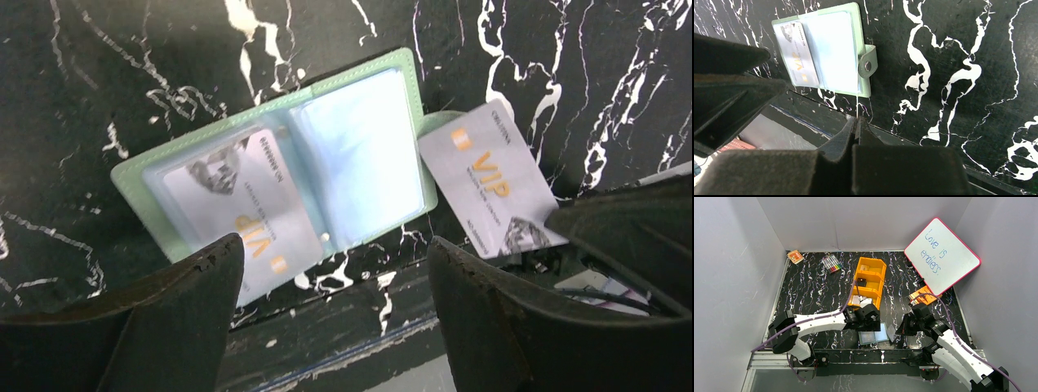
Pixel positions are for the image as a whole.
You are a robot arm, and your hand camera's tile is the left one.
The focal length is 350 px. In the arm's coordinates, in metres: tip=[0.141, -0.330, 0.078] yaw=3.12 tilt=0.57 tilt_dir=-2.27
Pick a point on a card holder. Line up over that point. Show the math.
Card holder: at (359, 156)
Where the gripper would land: (301, 196)
Gap right in the picture ≈ 0.034 m
Gap up in the picture ≈ 0.019 m
Picture right, in the arm's axes = (cos(yaw), sin(yaw)) = (cos(3.12), sin(3.12)) = (-1.000, 0.022)
Picture up, in the arm's axes = (-sin(yaw), cos(yaw)) = (-0.022, -1.000)
Move = gap right × picture right + gap up × picture up = 0.034 × (-1.000, 0.022) + 0.019 × (-0.022, -1.000) = (-0.034, -0.018) m
New position = tip + move = (0.141, -0.330) + (-0.034, -0.018) = (0.107, -0.348) m
Length of the move = √((-0.034)² + (-0.018)²) = 0.038 m
Lined up to begin with (within 0.02 m)? 0.038 ≥ 0.02, so no
